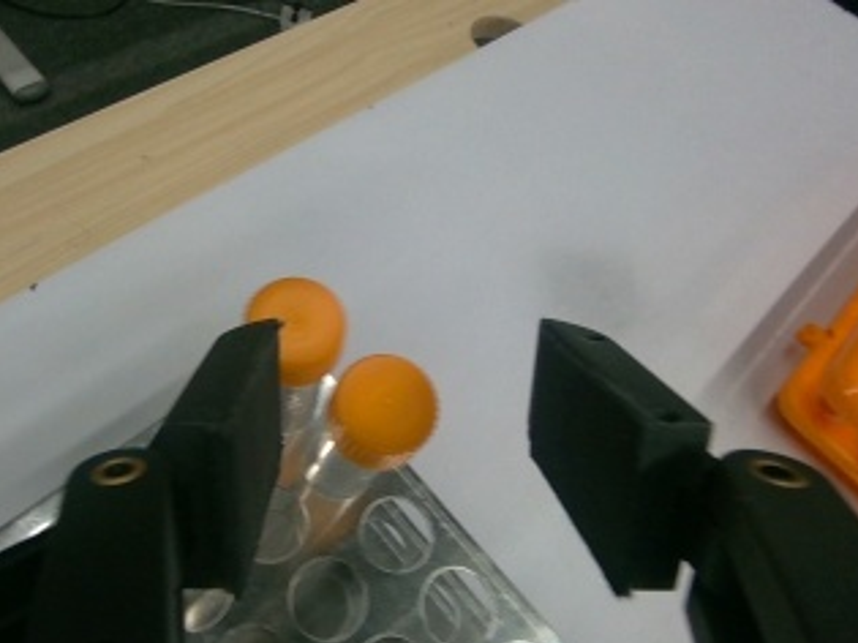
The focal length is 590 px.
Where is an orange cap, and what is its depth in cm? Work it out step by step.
Pixel: (295, 303)
Edge pixels: (276, 282), (327, 373)
Apparent span = √((327 - 276)² + (373 - 282)²) = 104 px
Physical span ≈ 2.2 cm
Distance from the camera = focal length · physical span / apparent span = 590 · 2.2 / 104 = 12.5 cm
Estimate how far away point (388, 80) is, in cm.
37.9
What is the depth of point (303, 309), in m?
0.122
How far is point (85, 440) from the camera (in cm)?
22.6
